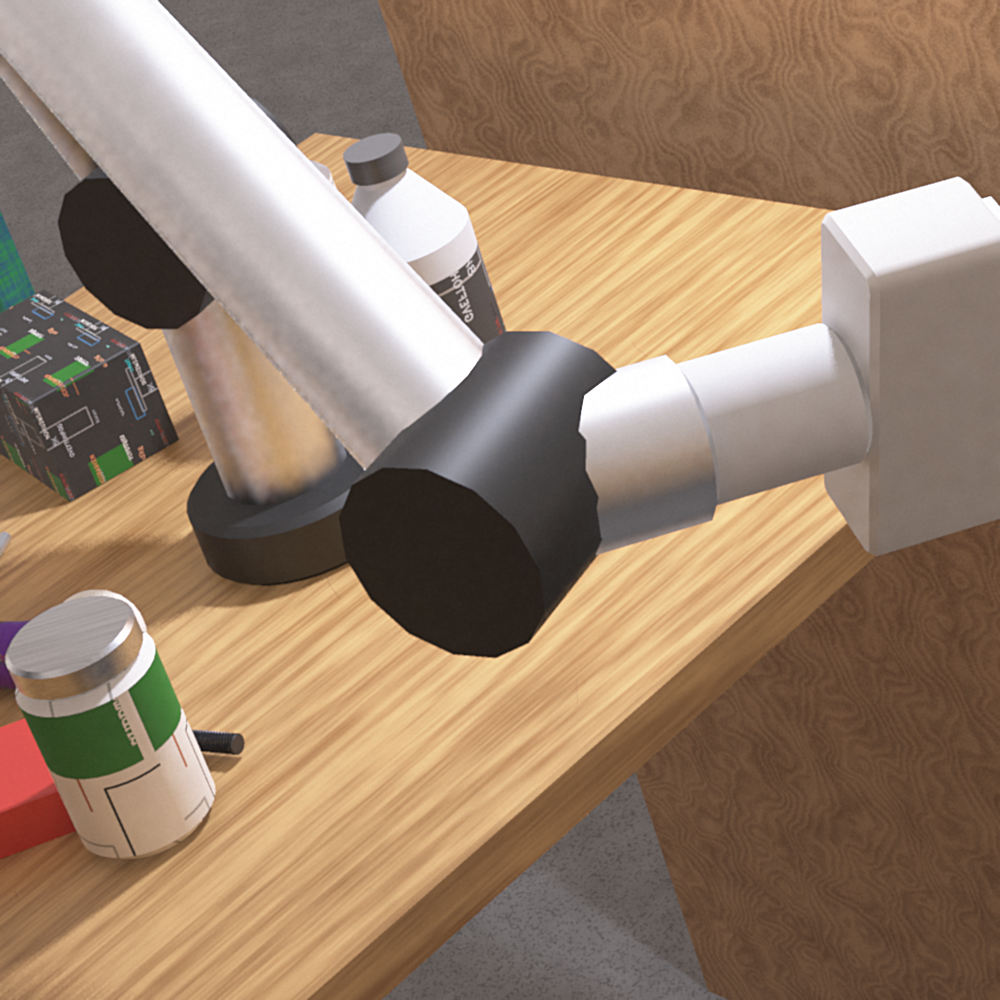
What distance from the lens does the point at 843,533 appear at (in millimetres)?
1276

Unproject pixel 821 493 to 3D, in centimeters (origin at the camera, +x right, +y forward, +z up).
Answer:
(14.8, 130.0, 0.3)

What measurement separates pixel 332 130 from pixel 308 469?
2.857 meters

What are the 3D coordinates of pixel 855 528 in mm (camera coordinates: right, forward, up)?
(134, 1063, -11)

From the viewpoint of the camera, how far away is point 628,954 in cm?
239.6

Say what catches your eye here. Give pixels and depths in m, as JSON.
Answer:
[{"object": "jar", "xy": [110, 727], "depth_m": 1.170}]

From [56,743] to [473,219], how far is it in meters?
0.584

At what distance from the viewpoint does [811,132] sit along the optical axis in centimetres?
165.8

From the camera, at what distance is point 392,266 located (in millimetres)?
1043

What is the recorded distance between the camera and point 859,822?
2.030 meters

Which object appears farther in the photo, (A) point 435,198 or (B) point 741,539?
(A) point 435,198

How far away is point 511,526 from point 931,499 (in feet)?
0.608

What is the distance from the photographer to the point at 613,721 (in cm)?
119.5

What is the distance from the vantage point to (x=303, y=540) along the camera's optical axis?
1354 millimetres

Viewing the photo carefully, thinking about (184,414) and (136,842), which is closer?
(136,842)

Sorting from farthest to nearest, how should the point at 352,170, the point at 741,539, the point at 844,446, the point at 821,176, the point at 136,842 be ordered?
the point at 821,176, the point at 352,170, the point at 741,539, the point at 136,842, the point at 844,446

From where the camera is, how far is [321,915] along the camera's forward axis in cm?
114.0

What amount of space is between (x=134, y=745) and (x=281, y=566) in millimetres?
201
